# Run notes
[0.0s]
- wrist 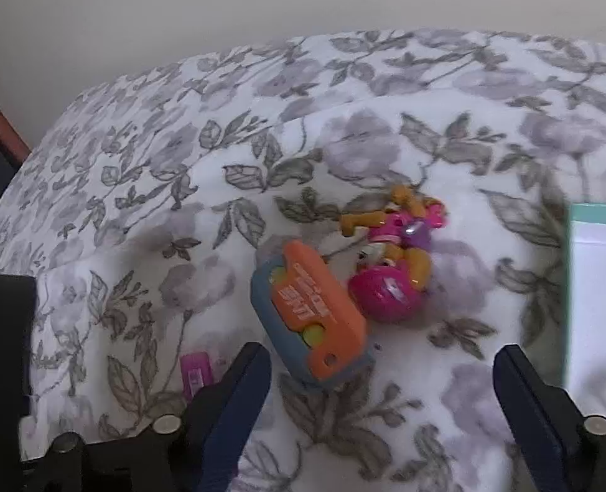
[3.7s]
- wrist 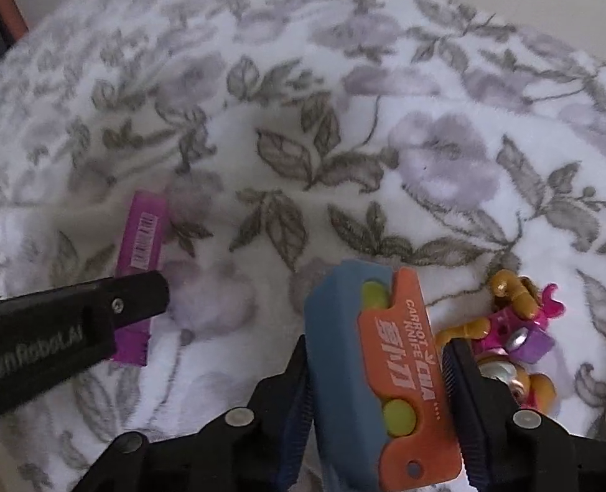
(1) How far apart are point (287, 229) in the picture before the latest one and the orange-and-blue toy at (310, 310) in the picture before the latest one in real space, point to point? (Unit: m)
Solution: distance from point (287, 229) in the picture before the latest one to the orange-and-blue toy at (310, 310) in the picture before the latest one is roughly 0.100 m
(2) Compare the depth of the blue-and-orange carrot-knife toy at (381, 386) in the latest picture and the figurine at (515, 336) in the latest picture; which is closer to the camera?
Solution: Depth-wise, of the blue-and-orange carrot-knife toy at (381, 386) in the latest picture and the figurine at (515, 336) in the latest picture, the nearer is the blue-and-orange carrot-knife toy.
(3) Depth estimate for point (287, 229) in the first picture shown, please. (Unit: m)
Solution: The distance between the camera and point (287, 229) in the first picture shown comes out to 0.260 m.
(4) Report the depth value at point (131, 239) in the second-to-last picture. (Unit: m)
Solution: From where the picture was taken, point (131, 239) in the second-to-last picture is about 0.321 m away.
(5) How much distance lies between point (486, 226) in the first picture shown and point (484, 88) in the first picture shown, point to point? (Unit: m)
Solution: The direct distance between point (486, 226) in the first picture shown and point (484, 88) in the first picture shown works out to 0.137 m.
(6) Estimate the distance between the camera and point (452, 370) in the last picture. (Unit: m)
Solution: The distance between the lens and point (452, 370) in the last picture is 0.095 m.
